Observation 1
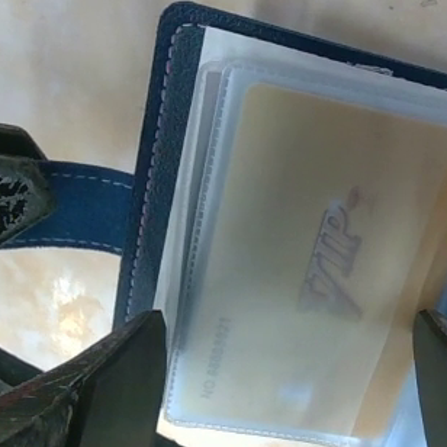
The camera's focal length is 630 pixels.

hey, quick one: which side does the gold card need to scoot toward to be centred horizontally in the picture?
left
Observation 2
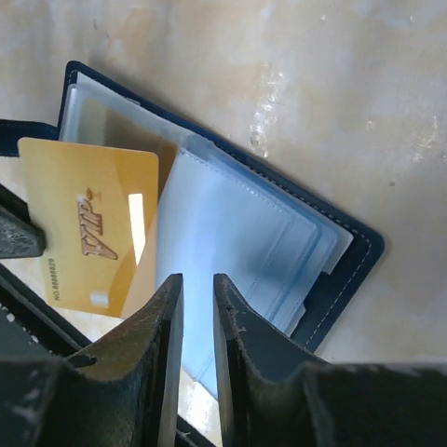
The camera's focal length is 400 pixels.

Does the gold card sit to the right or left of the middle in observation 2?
left
